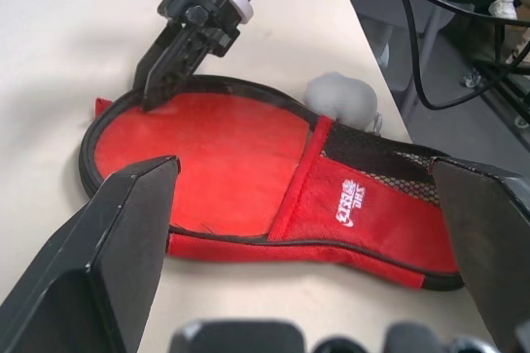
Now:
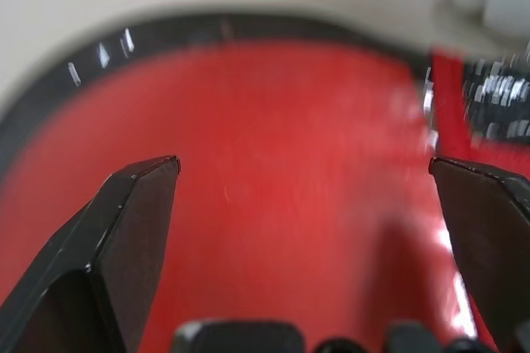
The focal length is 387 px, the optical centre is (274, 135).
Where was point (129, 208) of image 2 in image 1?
on the gripper
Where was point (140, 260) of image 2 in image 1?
on the gripper
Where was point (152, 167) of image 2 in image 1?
on the gripper
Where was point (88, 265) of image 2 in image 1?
on the gripper
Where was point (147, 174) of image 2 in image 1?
on the gripper
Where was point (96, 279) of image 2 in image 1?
on the gripper
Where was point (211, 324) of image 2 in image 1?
on the gripper
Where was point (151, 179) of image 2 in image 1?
on the gripper
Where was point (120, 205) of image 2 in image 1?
on the gripper
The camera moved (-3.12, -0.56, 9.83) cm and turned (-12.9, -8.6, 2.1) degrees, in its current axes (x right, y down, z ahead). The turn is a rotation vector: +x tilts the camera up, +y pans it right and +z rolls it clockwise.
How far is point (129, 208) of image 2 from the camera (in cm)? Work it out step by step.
Same point in image 1: it moves with the camera, so can't triangulate
Estimated depth: about 7.0 cm
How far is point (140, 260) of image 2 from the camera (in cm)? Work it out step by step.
Same point in image 1: it moves with the camera, so can't triangulate
Estimated depth: about 7.5 cm
